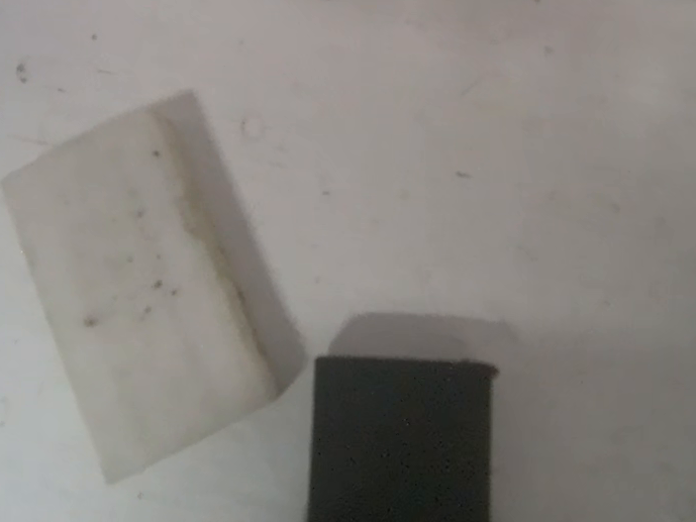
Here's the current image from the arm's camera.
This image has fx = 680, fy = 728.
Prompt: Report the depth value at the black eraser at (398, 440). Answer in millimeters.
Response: Around 94 mm.

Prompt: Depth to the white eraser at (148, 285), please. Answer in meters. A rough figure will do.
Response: About 0.10 m.

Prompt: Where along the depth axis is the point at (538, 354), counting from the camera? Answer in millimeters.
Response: 102 mm, roughly.

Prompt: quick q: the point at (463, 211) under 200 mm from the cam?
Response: Yes

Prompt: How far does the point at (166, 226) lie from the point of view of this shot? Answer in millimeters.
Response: About 98 mm.

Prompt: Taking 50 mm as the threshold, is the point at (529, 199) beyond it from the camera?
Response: Yes

